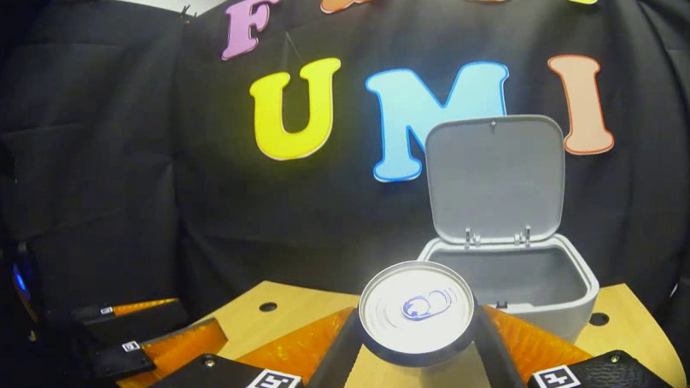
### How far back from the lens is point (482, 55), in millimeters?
515

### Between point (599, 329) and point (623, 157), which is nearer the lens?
point (599, 329)

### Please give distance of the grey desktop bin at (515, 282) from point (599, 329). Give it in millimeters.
313

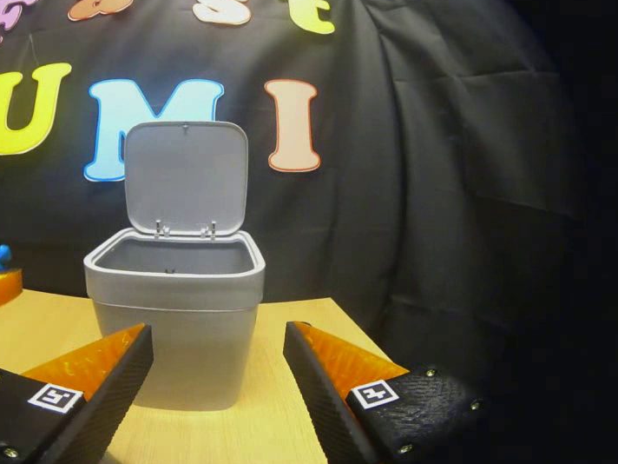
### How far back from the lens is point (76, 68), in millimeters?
390

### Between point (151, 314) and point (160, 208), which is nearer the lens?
point (151, 314)

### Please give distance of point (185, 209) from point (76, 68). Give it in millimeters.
572

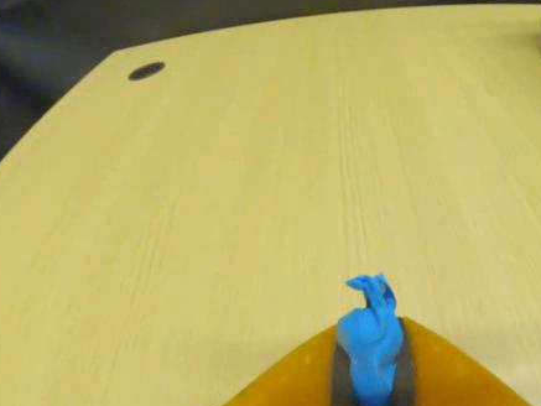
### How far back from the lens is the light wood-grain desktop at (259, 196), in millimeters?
274

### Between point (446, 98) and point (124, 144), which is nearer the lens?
point (446, 98)

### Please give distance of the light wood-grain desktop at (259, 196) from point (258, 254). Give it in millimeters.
56

